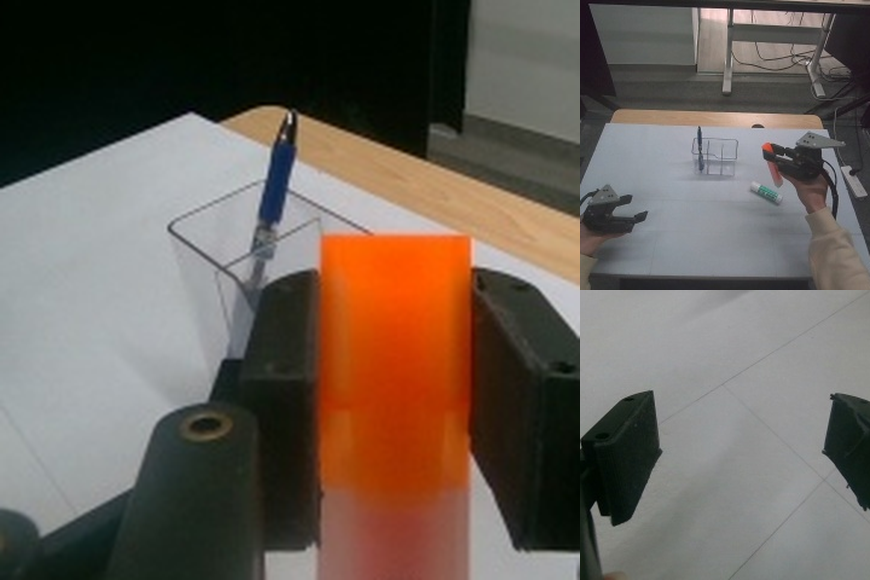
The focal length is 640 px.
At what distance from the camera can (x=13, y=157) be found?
3.384 ft

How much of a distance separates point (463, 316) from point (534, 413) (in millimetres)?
22

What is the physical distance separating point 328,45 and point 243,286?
4.461ft

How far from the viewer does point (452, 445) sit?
0.284 feet

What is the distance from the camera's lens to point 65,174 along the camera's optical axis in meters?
0.59

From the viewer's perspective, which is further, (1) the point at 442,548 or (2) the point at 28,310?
(2) the point at 28,310

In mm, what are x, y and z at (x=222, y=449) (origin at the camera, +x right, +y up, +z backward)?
(-7, -16, -64)

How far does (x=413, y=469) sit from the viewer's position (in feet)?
0.28

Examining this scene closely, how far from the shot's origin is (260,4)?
1.29 metres

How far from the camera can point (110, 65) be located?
1098 millimetres

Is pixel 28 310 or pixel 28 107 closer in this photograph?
pixel 28 310

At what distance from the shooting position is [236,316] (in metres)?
0.28

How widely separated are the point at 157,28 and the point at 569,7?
105.4 centimetres

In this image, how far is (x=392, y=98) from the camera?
1.42 metres

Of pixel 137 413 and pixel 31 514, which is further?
pixel 137 413

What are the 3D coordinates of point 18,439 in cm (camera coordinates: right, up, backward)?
(-14.1, -7.9, -34.6)

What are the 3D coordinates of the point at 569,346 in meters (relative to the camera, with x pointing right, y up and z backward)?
(0.033, -0.007, -0.072)

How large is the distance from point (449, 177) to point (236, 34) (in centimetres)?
87.3

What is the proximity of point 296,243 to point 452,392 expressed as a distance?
0.22m

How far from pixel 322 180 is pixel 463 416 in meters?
0.45

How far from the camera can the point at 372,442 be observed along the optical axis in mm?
87

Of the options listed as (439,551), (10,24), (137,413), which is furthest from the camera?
(10,24)

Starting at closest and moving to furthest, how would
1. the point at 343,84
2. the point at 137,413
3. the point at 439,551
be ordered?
the point at 439,551 → the point at 137,413 → the point at 343,84
